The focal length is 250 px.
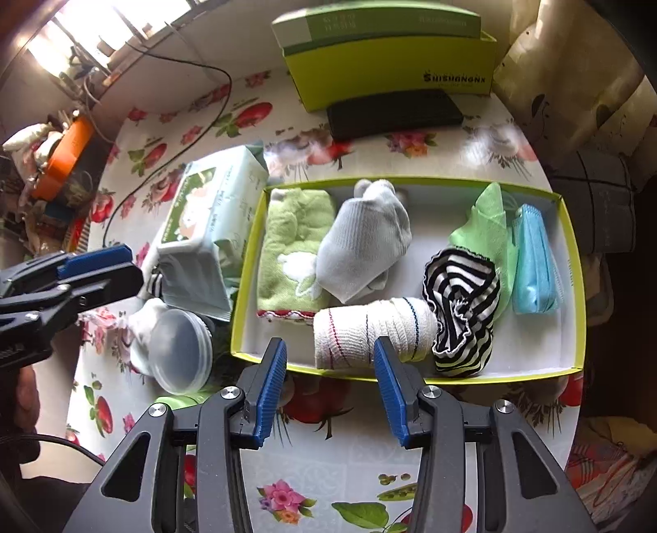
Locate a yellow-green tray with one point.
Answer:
(573,287)

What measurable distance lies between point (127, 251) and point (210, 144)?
28.1cm

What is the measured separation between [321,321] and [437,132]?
248mm

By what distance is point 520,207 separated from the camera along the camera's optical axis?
0.535 ft

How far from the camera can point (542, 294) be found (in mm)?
132

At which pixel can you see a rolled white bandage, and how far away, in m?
(370, 332), 0.149 m

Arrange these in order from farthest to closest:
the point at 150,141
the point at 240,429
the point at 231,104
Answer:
the point at 150,141 > the point at 231,104 > the point at 240,429

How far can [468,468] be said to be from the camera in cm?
14.0

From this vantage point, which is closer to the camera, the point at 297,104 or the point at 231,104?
the point at 297,104

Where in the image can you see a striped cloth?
(462, 303)

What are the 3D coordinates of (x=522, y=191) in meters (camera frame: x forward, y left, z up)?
(0.160, -0.167, 0.075)

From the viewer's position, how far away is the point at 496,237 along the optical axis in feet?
0.500

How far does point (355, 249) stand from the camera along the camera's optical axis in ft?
0.533

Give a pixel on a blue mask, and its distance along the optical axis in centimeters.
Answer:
[534, 262], 14.1 centimeters

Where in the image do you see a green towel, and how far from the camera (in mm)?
(294, 246), 194 mm

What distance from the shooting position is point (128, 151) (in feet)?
1.260

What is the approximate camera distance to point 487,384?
15.9cm

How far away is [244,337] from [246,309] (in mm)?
23

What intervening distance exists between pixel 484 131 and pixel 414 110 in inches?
3.52

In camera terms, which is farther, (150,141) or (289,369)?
(150,141)

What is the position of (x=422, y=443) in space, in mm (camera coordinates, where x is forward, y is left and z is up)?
(64, -30, -53)

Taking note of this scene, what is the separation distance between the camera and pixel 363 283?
16.7 cm

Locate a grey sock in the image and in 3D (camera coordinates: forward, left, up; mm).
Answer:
(361,250), at (162, -22, 18)
